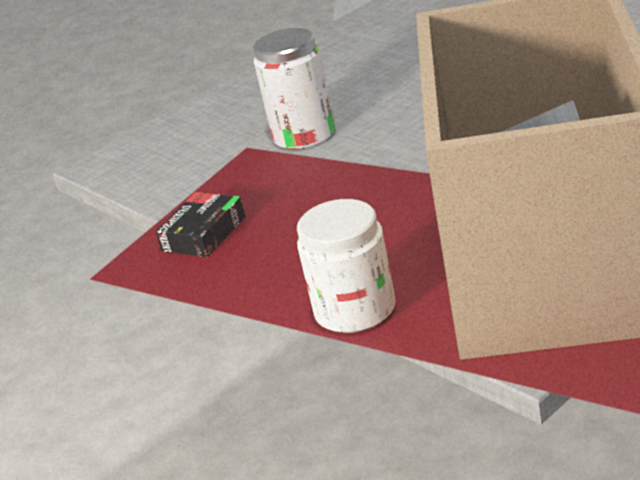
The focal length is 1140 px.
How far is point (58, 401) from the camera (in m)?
2.402
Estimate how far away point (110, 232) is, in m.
2.967
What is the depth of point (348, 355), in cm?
234.4
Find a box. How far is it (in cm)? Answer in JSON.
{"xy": [200, 224], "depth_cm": 129.1}
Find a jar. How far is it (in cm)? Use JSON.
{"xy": [345, 265], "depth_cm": 106.6}
